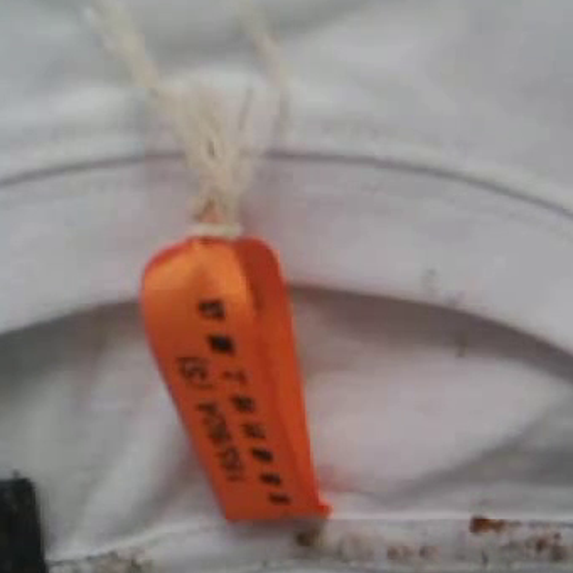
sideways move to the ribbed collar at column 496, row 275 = right 0.02 metres
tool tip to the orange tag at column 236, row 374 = 0.04 metres
